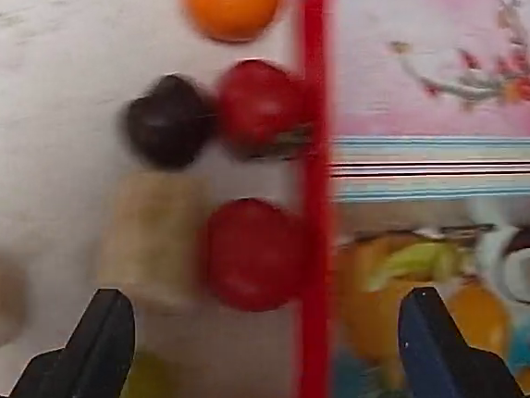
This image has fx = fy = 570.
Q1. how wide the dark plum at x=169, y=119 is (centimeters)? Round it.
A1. 3 cm wide.

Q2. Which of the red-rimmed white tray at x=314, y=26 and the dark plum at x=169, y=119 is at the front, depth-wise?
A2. The dark plum is closest.

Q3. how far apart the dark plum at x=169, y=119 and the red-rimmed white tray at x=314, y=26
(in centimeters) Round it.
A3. approx 6 cm

